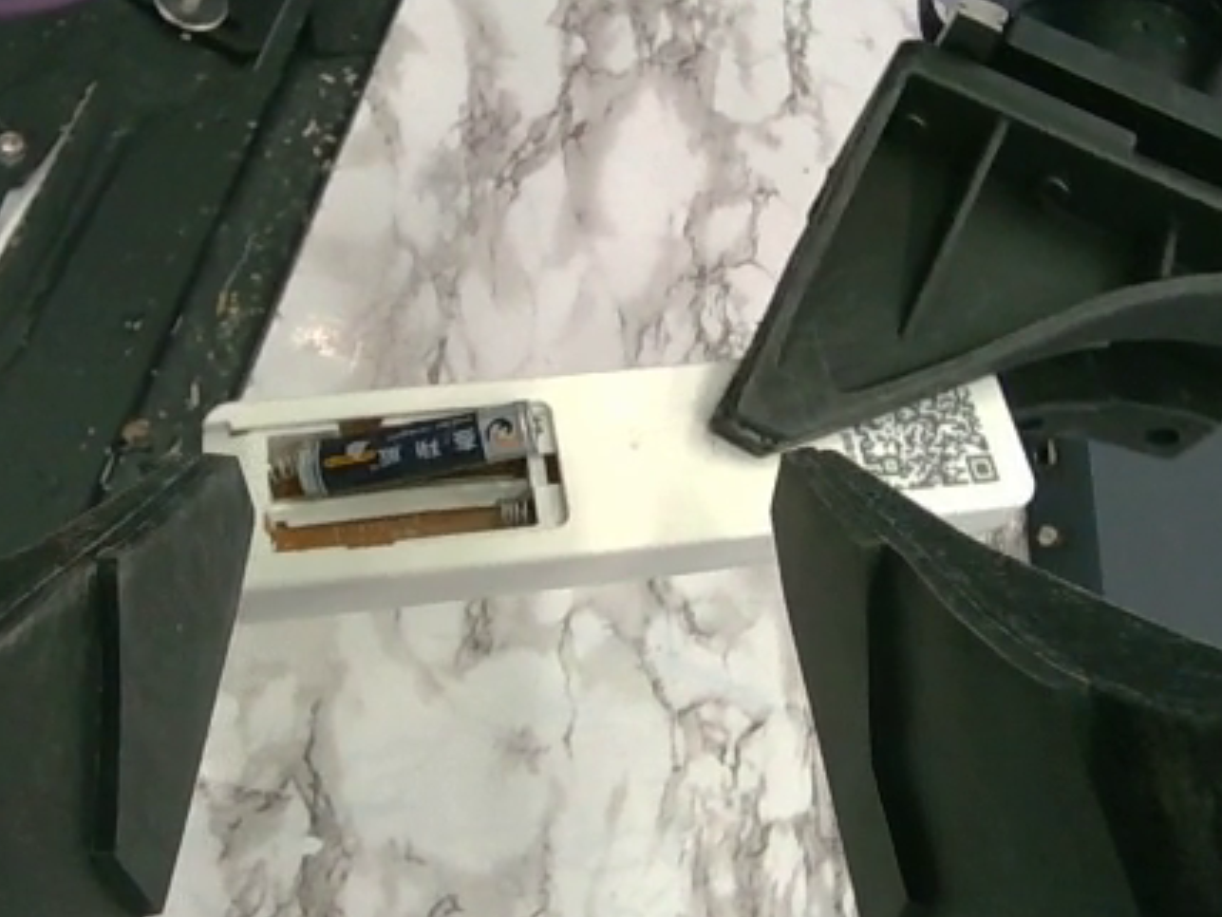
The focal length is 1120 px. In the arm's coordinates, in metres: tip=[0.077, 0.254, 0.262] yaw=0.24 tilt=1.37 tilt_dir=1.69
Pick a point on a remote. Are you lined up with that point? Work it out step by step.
Remote: pixel (665, 488)
Spot straight below the gripper: (368, 566)
Offset right in the picture ≈ 0.046 m
Offset up in the picture ≈ 0.015 m
Picture right, in the arm's axes = (cos(yaw), sin(yaw)) = (cos(0.24), sin(0.24)) = (0.971, 0.238)
Picture up, in the arm's axes = (-sin(yaw), cos(yaw)) = (-0.238, 0.971)
Move = offset right × picture right + offset up × picture up = 0.046 × (0.971, 0.238) + 0.015 × (-0.238, 0.971) = (0.041, 0.026) m
Target = tip + move = (0.077, 0.254) + (0.041, 0.026) = (0.118, 0.280) m
Distance to move = √(0.041² + 0.026²) = 0.049 m
Lined up (within 0.02 m)? 0.049 ≥ 0.02, so no
